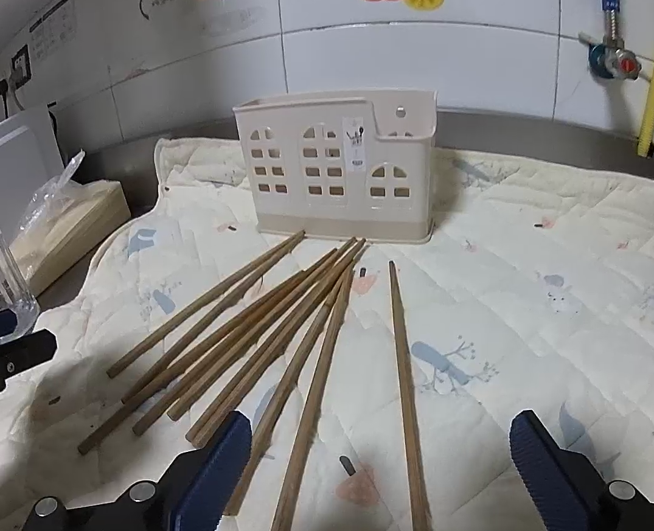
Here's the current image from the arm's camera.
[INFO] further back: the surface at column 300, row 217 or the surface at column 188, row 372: surface at column 300, row 217
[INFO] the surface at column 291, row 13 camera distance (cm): 39
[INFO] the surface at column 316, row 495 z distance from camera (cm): 17
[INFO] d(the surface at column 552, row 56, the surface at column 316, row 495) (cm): 47
